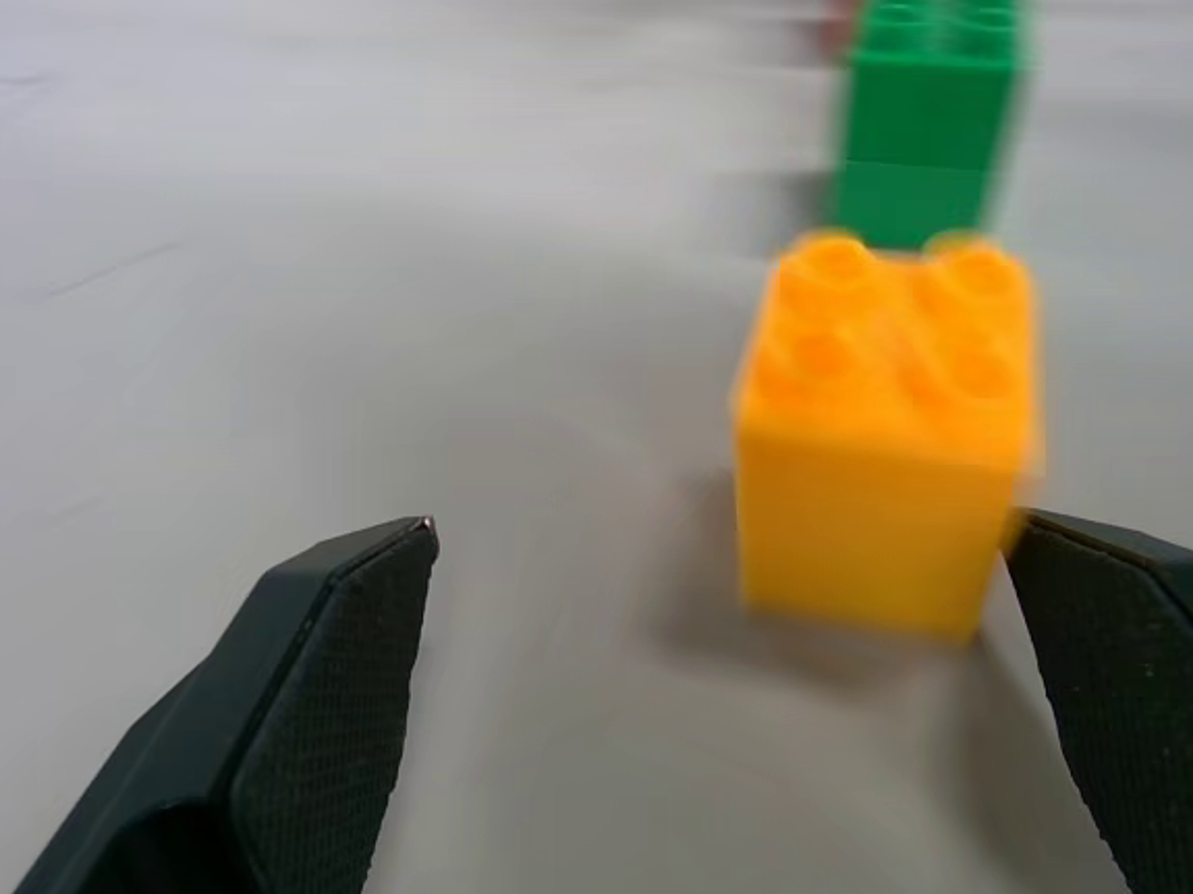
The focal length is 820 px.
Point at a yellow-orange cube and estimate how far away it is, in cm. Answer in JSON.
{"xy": [891, 444], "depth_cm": 9.1}
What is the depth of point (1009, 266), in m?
0.104
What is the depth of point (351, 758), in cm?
7.2
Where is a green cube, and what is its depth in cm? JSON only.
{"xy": [934, 119], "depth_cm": 14.8}
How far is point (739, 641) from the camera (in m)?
0.115
